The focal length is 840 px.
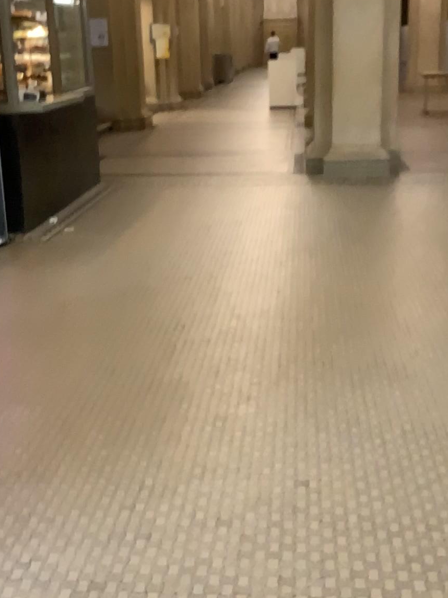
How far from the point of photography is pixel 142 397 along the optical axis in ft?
11.5

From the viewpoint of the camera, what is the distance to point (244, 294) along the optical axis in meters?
4.75

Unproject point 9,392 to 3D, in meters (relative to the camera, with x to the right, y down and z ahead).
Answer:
(-0.90, 0.39, 3.56)

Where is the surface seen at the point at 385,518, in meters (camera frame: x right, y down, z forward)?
(0.49, 0.66, 2.58)

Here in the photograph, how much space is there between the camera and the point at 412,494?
8.88 feet

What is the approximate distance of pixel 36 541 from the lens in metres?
2.53

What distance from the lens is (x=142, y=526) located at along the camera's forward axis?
2582mm

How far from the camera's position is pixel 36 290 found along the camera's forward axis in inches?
196

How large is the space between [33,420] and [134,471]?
0.60 metres

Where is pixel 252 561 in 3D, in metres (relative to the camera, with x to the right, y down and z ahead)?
(0.08, 0.73, 2.40)

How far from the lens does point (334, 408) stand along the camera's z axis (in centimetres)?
334

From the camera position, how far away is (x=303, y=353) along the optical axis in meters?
3.90

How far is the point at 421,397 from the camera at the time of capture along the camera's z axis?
3.42 m
